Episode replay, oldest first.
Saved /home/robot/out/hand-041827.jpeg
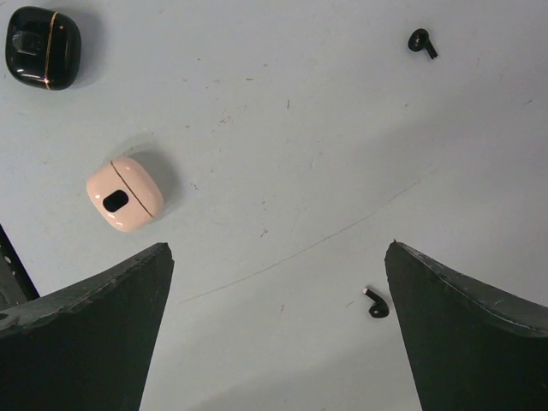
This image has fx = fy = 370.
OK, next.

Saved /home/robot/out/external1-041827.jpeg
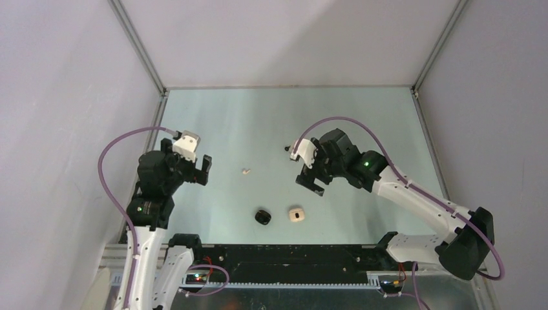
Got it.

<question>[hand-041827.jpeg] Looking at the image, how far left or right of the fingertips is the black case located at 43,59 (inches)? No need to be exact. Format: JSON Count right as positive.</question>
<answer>{"right_in": -6}</answer>
